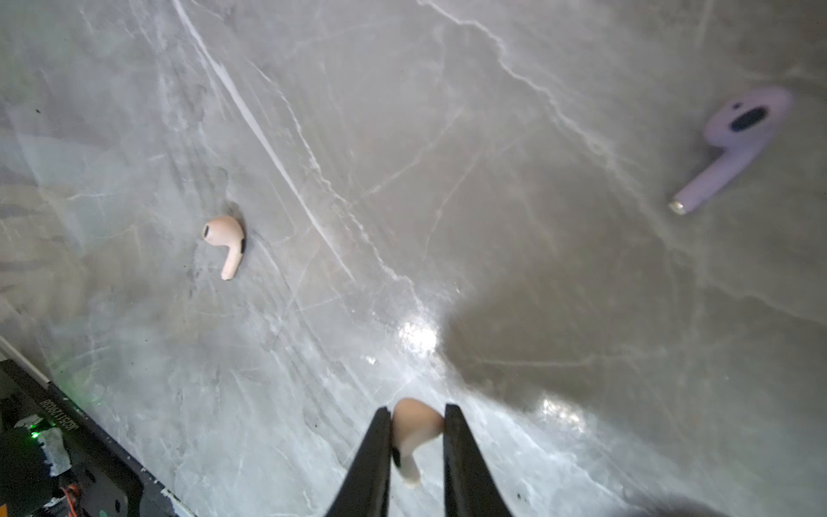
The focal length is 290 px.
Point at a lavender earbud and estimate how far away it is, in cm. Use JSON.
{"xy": [742, 128], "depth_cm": 7.4}
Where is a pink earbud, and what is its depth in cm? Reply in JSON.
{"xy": [222, 230], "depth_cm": 14.2}
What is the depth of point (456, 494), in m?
0.068
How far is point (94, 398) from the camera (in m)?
0.229
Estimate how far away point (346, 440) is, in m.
0.147
